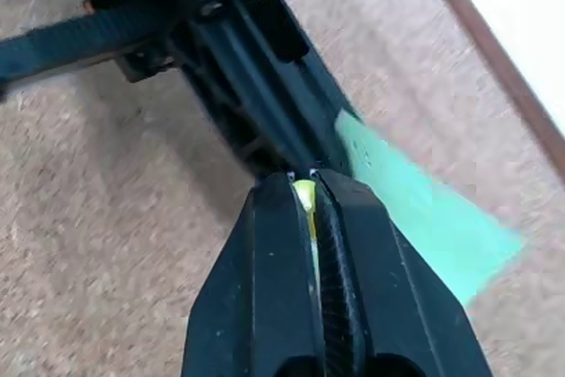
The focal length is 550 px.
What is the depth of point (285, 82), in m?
0.126
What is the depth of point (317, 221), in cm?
8.6
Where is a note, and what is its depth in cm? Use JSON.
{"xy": [421, 203], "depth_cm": 12.5}
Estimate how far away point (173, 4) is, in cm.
13.2
